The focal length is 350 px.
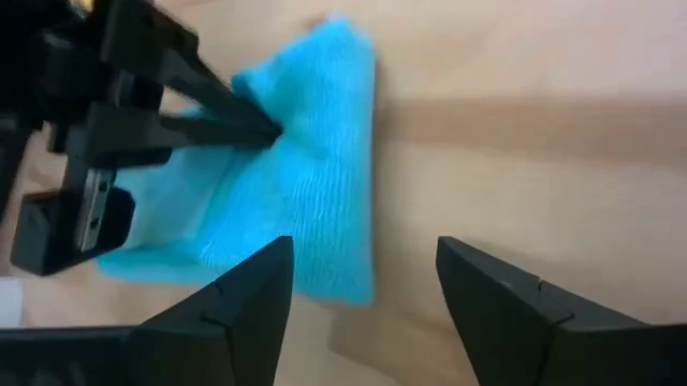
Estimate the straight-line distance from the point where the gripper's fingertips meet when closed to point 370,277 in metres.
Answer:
0.020

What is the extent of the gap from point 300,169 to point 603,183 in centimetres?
9.9

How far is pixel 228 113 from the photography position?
0.159 meters

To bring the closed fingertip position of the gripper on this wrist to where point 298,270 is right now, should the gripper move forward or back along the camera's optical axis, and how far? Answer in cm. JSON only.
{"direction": "forward", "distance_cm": 2.1}

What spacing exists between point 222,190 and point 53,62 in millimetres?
85

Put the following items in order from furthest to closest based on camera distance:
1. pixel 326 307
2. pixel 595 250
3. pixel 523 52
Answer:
1. pixel 326 307
2. pixel 523 52
3. pixel 595 250

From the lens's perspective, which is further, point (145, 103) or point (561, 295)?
point (145, 103)

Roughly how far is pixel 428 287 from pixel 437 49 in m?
0.088

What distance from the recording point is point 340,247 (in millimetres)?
125

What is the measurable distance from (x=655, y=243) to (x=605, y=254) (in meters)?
0.010

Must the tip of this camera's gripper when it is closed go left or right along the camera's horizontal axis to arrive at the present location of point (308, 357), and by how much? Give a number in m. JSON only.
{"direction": "left", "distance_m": 0.024}

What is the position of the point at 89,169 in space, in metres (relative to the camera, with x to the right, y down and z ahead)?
(-0.118, -0.011, 0.162)

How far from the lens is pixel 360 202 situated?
128mm

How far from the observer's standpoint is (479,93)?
4.66 inches

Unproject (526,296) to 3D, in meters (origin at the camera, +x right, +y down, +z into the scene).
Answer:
(0.037, 0.021, 0.070)

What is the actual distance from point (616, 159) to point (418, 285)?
67 millimetres

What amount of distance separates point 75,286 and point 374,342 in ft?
0.968

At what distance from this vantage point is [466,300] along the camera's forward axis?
0.087 m

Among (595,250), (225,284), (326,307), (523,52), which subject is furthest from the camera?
(326,307)

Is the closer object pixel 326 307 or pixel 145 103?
pixel 326 307

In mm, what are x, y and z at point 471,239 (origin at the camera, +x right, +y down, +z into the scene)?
(41, 15, 110)

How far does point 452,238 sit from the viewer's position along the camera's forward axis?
105 millimetres

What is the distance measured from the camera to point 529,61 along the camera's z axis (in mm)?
111

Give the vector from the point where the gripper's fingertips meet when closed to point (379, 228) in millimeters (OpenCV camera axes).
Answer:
(3, -5, 22)

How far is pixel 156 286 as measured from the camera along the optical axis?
0.716 feet

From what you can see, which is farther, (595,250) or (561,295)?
(595,250)

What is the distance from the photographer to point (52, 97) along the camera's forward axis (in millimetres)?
142
